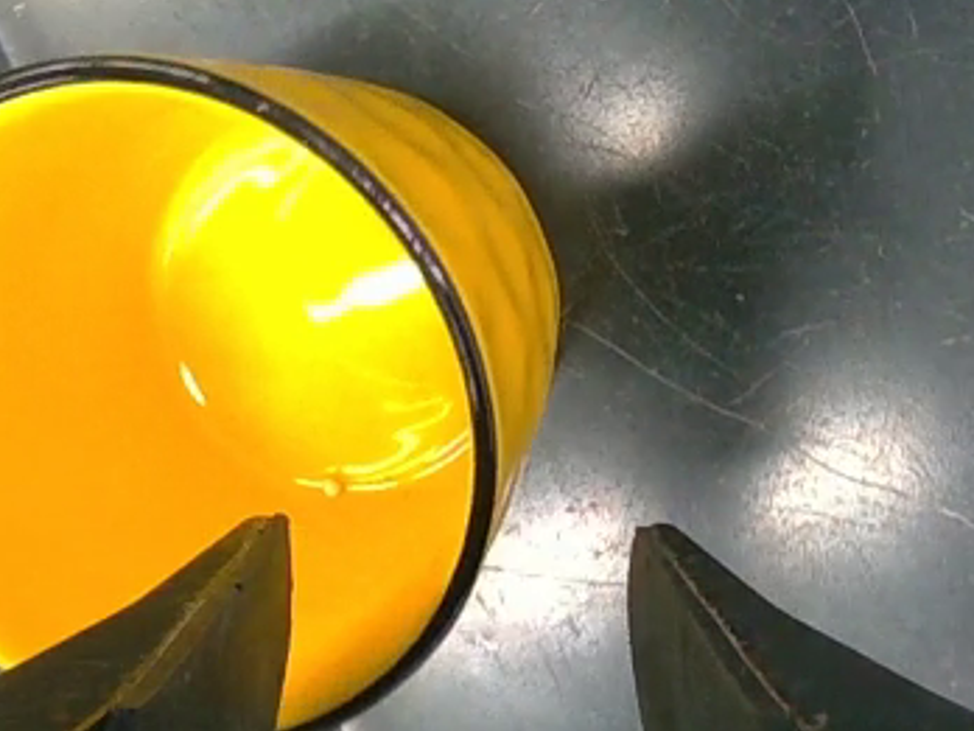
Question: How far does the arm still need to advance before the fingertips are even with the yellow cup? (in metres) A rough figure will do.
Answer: 0.06

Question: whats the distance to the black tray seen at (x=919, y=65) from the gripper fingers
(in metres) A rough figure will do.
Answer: 0.11

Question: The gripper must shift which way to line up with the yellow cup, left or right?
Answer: left

